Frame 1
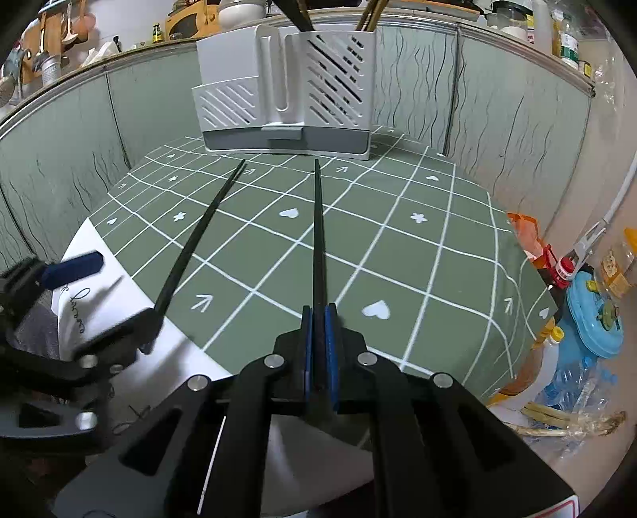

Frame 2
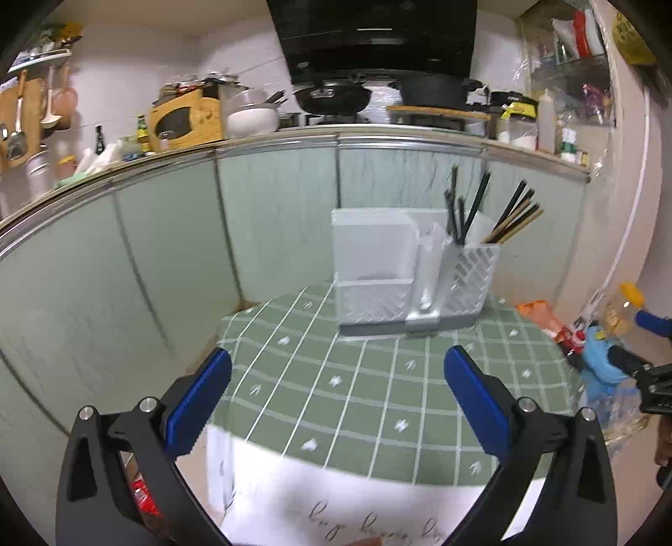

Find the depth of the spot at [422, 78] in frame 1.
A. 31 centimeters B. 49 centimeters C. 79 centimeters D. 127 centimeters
B
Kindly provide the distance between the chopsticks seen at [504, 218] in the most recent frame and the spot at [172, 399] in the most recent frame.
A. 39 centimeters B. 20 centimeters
A
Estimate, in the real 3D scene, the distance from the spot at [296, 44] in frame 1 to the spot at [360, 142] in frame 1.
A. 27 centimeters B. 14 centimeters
B
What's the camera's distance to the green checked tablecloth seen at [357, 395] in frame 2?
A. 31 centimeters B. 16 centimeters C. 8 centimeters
A
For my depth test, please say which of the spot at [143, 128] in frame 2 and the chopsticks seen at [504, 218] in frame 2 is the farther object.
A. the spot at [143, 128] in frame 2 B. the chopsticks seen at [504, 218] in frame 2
A
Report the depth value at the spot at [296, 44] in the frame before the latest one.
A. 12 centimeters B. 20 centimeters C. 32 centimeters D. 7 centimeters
B
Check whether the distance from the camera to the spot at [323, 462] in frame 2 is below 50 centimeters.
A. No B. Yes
B
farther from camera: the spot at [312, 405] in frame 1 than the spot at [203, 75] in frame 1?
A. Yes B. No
B
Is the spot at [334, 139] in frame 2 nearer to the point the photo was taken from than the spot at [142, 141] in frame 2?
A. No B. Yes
B
